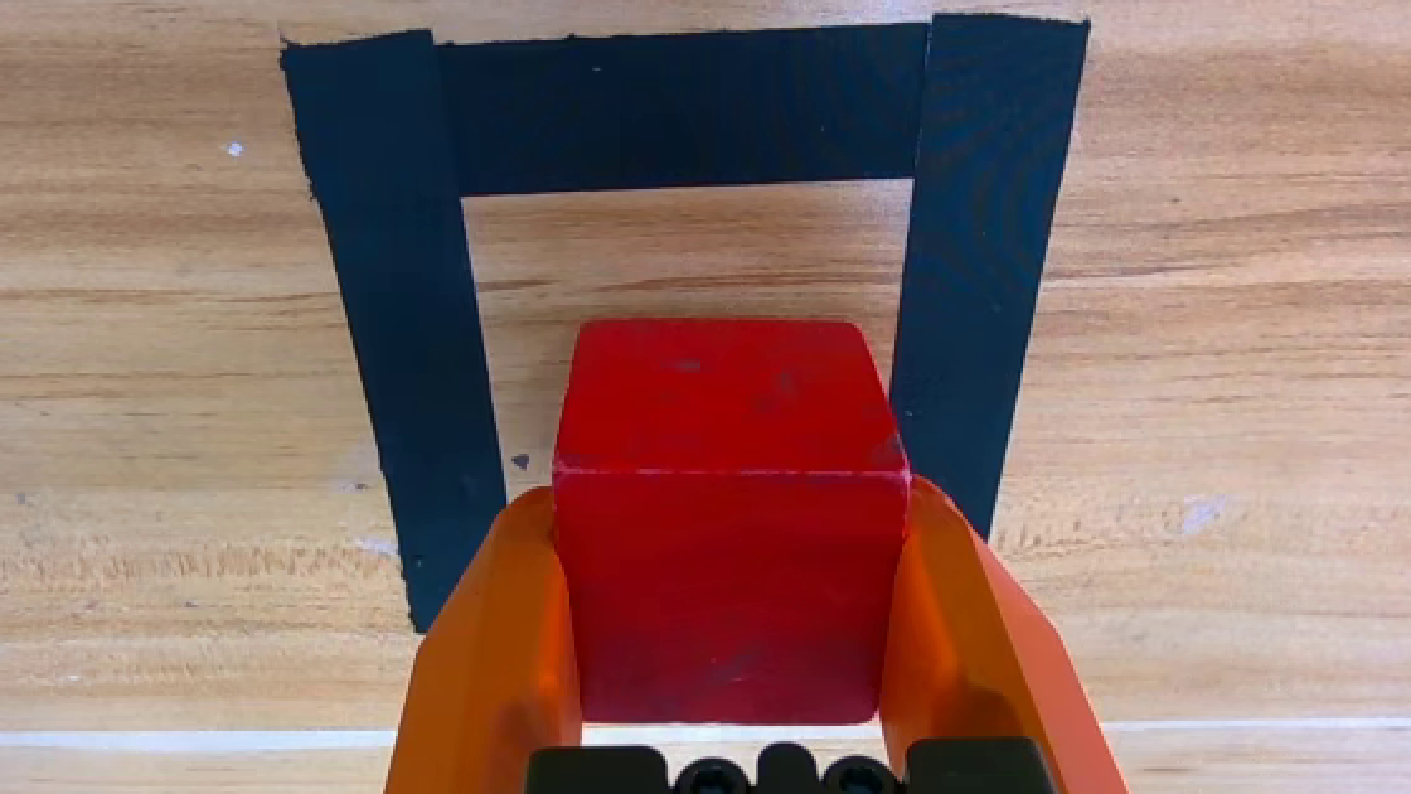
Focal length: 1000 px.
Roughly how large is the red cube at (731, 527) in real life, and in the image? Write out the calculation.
Physical size ≈ 5.4 cm
Opposite edges: (731, 321), (731, 722)
Size in pixels = 722 - 321 = 401 px
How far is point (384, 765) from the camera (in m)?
0.206
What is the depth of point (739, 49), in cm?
12.6
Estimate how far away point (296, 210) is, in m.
0.139
